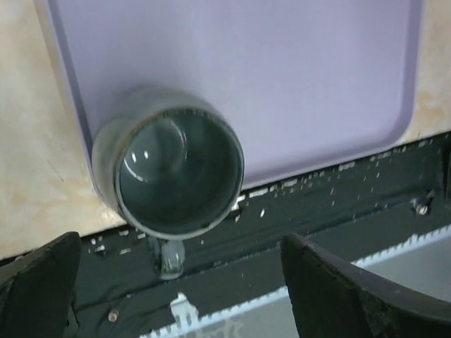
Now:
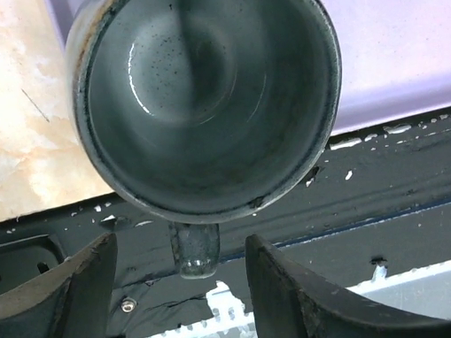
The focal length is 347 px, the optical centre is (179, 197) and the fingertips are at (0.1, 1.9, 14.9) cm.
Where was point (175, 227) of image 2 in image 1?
[160, 245]
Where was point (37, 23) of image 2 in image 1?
[63, 120]
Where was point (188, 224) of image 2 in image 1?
[167, 240]
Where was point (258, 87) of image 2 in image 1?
[201, 160]
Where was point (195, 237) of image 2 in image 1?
[171, 249]
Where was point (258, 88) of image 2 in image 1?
[201, 161]
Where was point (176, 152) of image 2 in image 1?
[153, 200]
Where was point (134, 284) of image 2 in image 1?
[117, 298]
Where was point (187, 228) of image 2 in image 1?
[165, 244]
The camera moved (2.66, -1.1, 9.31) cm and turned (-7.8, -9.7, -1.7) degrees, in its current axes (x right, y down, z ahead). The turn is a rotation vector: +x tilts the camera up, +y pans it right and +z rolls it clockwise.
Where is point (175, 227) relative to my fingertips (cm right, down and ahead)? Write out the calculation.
Same point in image 1: (160, 245)
Lens distortion: small
With the camera's turn undone = (160, 245) rotated by (7.8, 9.7, 1.7) degrees = (218, 198)
Disparity in x = 218 - 175 = 43 px
Pixels from centre = 218 - 179 = 39 px
Depth = (focal length · move right - pixels from centre · move ahead) / disparity = (347 · 2.66 - 39 · 9.31) / 43 = (923.02 - 363.09) / 43 = 559.93 / 43 = 13.0 cm
Right of the camera = (x - centre x) · depth / focal length = (175 - 179) · 13.0 / 347 = -0.1 cm
Down from the camera = (y - centre y) · depth / focal length = (227 - 197) · 13.0 / 347 = 1.1 cm
From the fingertips = (right, down, depth) - fingertips = (-0.1, 1.1, 13.0) - (0.1, 1.9, 14.9) = (-0.2, -0.8, -1.9) cm
Is that point where the fingertips would close? no
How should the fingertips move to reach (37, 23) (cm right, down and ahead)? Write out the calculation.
Same point in image 1: (63, 120)
Lens distortion: small
With the camera's turn undone = (63, 120) rotated by (7.8, 9.7, 1.7) degrees = (125, 70)
Disparity in x = 125 - 37 = 88 px
Pixels from centre = 125 - 179 = -54 px
Depth = (focal length · move right - pixels from centre · move ahead) / disparity = (347 · 2.66 - (-54) · 9.31) / 88 = (923.02 - (-502.74)) / 88 = 1425.76 / 88 = 16.2 cm
Right of the camera = (x - centre x) · depth / focal length = (37 - 179) · 16.2 / 347 = -6.6 cm
Down from the camera = (y - centre y) · depth / focal length = (23 - 197) · 16.2 / 347 = -8.1 cm
From the fingertips = (right, down, depth) - fingertips = (-6.6, -8.1, 16.2) - (0.1, 1.9, 14.9) = (-6.7, -10.0, 1.3) cm
Is that point where the fingertips would close? no
